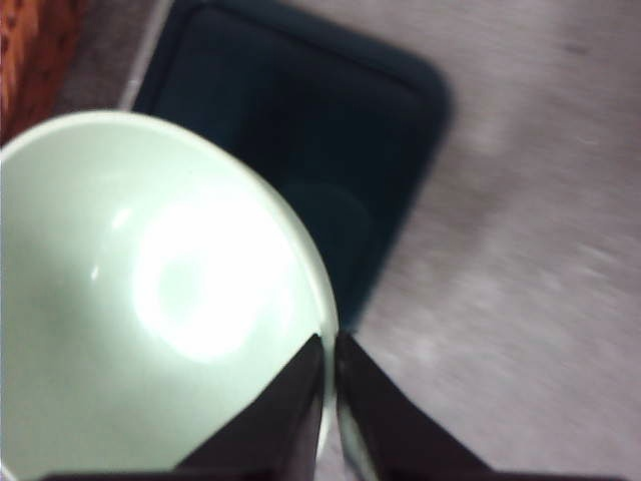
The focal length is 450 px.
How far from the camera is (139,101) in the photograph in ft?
0.822

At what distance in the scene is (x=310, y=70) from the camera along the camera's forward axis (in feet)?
0.769

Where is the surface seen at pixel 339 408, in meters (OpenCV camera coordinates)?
(0.002, 0.041, 0.109)

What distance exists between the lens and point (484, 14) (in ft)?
0.729

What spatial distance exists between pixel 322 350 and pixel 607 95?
192 millimetres

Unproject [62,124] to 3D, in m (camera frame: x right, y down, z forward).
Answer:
(-0.071, -0.030, 0.121)

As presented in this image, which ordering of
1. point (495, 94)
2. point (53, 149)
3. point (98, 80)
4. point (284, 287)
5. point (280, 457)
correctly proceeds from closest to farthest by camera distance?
point (280, 457) < point (53, 149) < point (284, 287) < point (495, 94) < point (98, 80)

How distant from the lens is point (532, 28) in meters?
0.219

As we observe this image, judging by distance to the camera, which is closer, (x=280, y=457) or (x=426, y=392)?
(x=280, y=457)

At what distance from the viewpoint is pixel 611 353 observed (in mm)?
220

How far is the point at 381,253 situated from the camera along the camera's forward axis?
232 millimetres

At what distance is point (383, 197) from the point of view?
23.1cm

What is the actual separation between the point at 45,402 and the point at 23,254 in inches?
2.01

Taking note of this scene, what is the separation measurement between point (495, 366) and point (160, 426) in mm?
158

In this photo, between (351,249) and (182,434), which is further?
(351,249)

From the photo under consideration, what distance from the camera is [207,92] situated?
24.5cm

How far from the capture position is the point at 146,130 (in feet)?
0.411

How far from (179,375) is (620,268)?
0.204 m

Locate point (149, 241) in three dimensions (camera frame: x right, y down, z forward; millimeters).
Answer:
(-67, 1, 169)

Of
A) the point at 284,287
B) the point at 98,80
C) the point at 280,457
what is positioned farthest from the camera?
the point at 98,80

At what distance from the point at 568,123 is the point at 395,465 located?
20.4cm

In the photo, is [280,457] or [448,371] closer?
[280,457]

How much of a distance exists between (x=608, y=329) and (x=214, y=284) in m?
0.186
